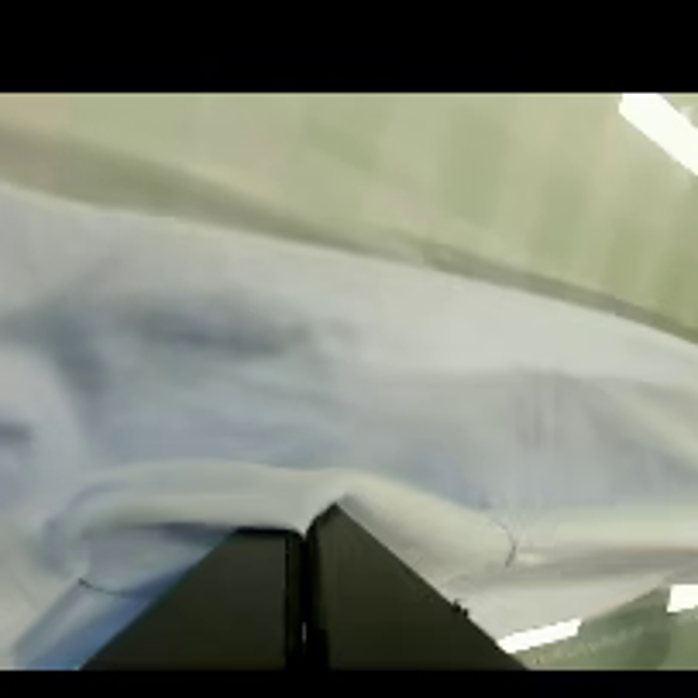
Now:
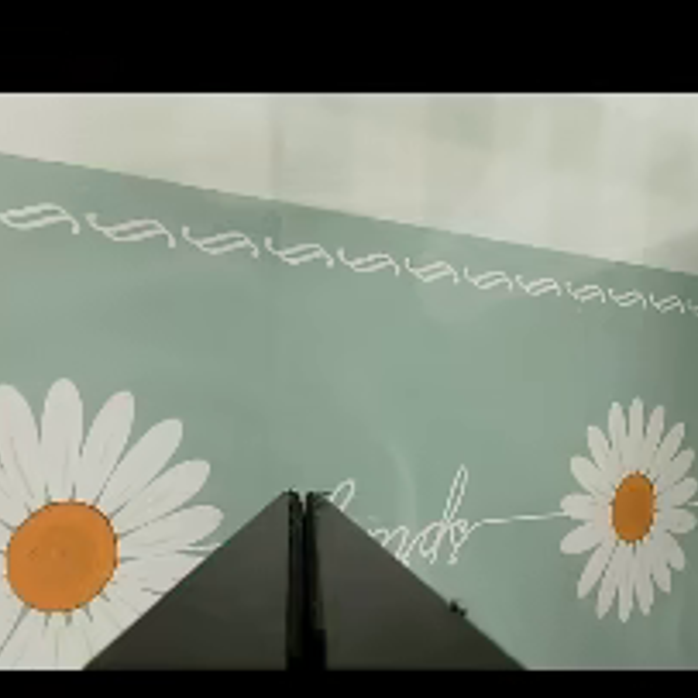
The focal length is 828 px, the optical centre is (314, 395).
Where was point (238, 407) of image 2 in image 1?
out of view
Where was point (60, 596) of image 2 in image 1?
out of view
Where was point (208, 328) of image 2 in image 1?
out of view
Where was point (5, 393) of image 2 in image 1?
out of view
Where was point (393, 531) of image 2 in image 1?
out of view
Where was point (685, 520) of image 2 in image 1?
out of view
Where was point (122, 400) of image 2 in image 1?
out of view
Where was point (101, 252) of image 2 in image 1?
out of view
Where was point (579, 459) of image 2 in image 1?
out of view
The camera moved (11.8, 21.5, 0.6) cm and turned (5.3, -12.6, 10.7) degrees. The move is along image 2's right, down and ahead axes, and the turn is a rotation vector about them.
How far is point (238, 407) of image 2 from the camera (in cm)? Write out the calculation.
In image 1: out of view, so can't triangulate
Estimated depth ≈ 31.2 cm
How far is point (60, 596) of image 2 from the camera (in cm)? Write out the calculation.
In image 1: out of view, so can't triangulate
Estimated depth ≈ 27.6 cm
